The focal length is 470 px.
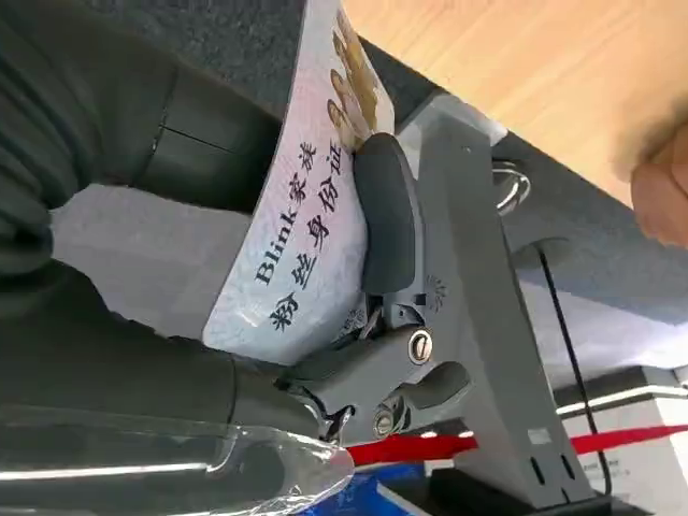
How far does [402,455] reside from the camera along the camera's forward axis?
0.898 m

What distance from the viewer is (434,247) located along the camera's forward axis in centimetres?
116.1

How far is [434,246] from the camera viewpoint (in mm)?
1161

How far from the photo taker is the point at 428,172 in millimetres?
1264

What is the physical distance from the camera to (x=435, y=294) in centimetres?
111.3

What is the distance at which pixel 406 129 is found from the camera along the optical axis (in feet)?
4.346

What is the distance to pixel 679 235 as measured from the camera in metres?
0.343

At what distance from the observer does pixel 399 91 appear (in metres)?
1.255
